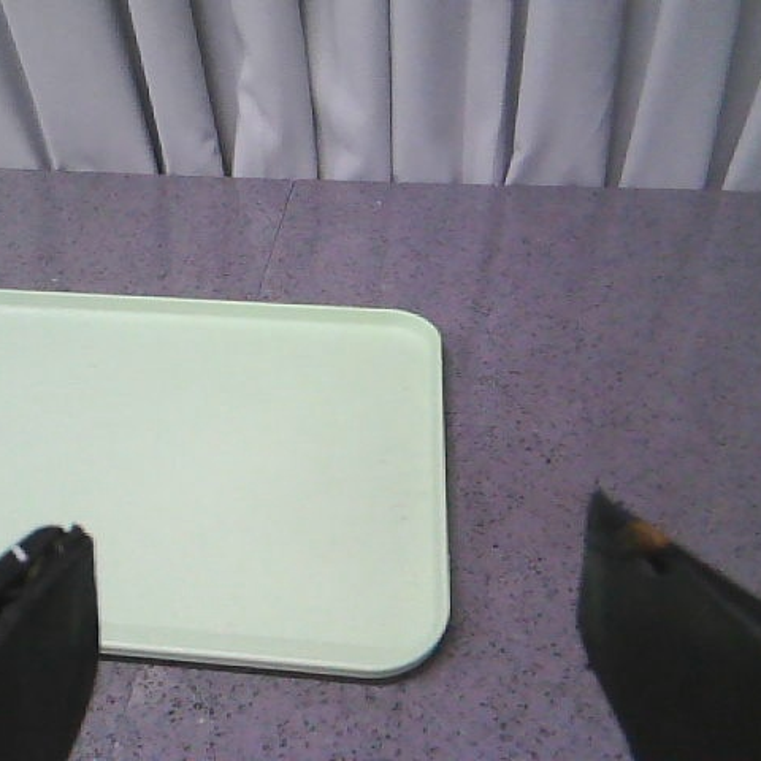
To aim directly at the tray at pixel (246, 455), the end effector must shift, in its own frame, down.
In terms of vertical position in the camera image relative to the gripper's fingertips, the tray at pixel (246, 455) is further up.
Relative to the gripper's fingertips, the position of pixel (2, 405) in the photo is higher.
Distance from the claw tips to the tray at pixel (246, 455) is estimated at 12.2 inches.
